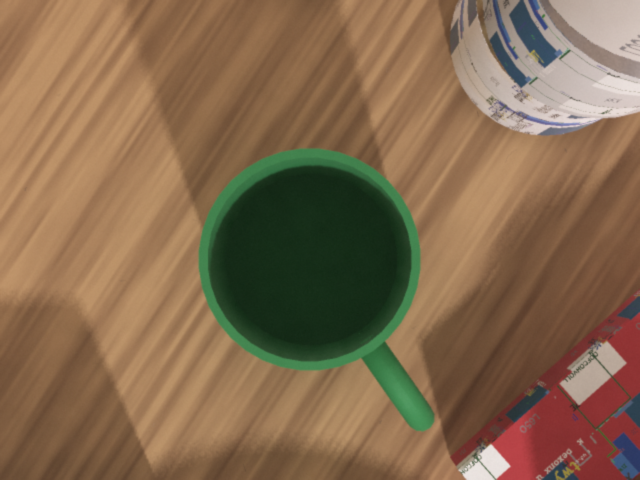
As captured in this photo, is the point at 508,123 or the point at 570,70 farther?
the point at 508,123

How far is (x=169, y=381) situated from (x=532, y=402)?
141 millimetres

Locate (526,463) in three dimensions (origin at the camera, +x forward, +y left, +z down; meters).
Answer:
(0.569, -0.075, 0.081)

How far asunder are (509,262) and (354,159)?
0.12 m

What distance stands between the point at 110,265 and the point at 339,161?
0.14m

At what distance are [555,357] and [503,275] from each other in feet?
0.12

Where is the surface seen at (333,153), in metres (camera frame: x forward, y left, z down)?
(0.510, -0.004, -0.028)

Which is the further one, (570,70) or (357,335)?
(357,335)

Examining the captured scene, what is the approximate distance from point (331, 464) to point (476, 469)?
65 mm

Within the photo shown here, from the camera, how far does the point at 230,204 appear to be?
1.762ft

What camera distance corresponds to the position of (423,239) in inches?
23.98

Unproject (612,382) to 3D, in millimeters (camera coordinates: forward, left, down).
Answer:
(570, -107, 52)

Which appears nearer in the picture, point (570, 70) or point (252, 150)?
point (570, 70)

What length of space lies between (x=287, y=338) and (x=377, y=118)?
0.09 m

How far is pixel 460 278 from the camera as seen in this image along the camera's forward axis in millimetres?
609

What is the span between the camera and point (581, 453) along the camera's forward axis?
22.42 inches

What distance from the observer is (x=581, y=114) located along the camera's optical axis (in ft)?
1.60

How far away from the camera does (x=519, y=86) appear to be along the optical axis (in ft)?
1.63

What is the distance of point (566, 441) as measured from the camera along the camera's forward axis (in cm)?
57.0

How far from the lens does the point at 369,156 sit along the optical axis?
610mm

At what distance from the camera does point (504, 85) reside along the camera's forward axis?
0.52m
